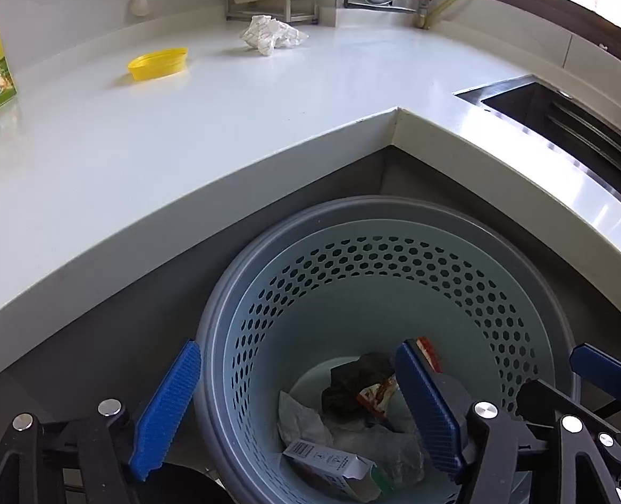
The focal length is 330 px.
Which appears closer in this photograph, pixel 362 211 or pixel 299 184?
pixel 299 184

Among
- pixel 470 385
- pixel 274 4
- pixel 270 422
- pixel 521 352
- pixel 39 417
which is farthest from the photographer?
pixel 274 4

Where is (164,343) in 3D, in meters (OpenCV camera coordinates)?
(-0.109, 0.069, 0.220)

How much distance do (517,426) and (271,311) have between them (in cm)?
22.7

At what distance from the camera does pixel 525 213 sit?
0.204 meters

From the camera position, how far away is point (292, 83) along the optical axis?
26.7cm

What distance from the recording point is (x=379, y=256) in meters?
0.300

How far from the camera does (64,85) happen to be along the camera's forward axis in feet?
1.080

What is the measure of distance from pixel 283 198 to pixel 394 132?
11.7cm

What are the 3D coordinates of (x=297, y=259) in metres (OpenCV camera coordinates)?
(-0.010, 0.006, 0.262)

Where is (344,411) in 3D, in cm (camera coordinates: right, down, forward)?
(4.3, 19.3, 36.2)

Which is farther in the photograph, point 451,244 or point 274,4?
point 274,4

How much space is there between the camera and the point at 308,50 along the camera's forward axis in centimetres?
36.2

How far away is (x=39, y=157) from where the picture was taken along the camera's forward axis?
0.621 ft

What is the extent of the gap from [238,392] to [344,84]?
0.275 m

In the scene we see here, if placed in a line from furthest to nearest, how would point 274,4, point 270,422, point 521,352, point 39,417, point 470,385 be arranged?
point 274,4 > point 270,422 > point 470,385 > point 521,352 > point 39,417

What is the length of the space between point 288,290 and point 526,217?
0.204 metres

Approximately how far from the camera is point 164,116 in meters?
0.220

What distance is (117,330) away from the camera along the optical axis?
0.176m

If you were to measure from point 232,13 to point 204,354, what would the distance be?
0.728 meters

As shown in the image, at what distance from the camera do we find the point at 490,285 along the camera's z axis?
0.848 ft

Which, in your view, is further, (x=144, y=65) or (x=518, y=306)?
(x=144, y=65)

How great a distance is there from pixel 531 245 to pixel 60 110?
1.575 feet
